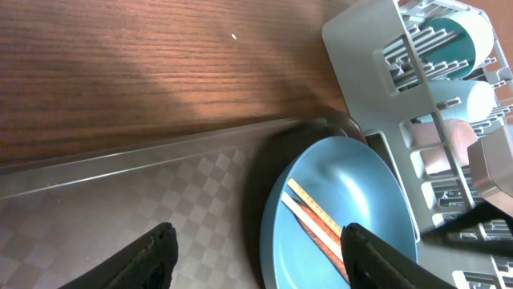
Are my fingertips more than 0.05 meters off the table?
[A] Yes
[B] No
[A]

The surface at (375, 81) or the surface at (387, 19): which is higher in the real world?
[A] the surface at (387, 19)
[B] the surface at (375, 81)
[A]

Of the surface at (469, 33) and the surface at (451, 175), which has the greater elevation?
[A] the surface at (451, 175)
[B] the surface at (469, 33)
[B]

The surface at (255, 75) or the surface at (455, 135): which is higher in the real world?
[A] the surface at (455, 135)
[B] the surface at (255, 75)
[A]

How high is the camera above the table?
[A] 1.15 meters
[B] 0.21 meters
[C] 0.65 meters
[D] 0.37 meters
[B]

